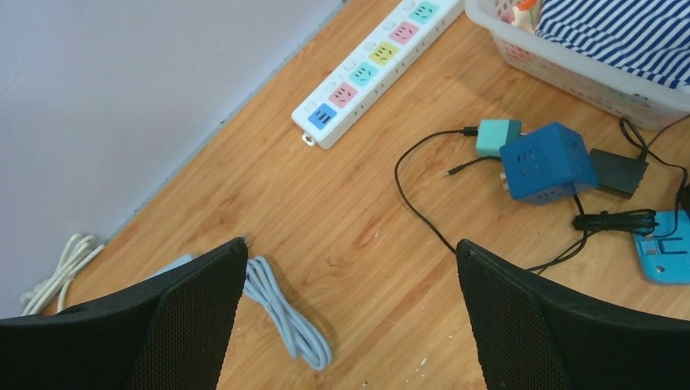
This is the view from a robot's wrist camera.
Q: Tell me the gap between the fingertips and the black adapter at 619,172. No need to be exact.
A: About 0.32 m.
